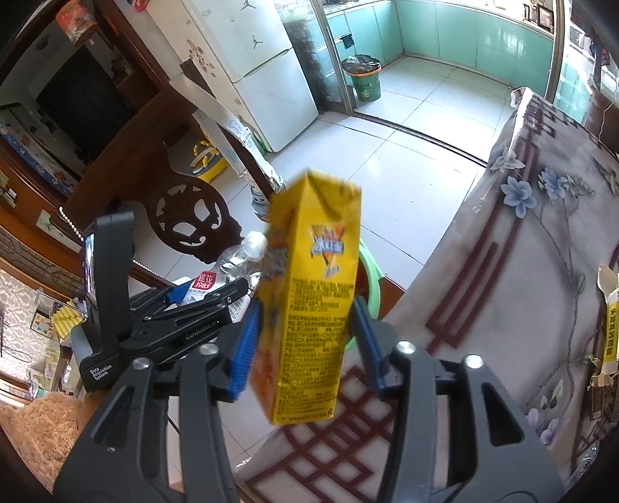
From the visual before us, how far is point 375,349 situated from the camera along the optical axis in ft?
0.26

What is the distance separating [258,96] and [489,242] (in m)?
1.43

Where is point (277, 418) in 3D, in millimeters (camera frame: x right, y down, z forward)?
(-15, 87, 94)

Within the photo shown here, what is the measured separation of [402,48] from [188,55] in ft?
7.06

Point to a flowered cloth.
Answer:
(522,252)

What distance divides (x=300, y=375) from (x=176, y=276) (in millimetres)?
1510

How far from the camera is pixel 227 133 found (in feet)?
1.35

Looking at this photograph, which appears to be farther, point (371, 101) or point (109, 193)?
point (371, 101)

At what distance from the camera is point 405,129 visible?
4.324ft

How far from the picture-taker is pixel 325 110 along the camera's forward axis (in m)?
1.64

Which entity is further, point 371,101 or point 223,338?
point 371,101

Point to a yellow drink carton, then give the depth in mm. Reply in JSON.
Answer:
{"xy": [310, 294], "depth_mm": 103}

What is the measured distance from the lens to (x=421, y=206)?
3.441 ft

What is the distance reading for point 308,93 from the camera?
1433mm

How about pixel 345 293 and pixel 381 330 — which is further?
pixel 345 293

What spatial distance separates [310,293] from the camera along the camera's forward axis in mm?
103

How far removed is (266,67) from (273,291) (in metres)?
1.48

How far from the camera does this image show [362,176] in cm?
124.2

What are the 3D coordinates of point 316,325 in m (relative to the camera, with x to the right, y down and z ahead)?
(0.004, 0.038, 0.103)
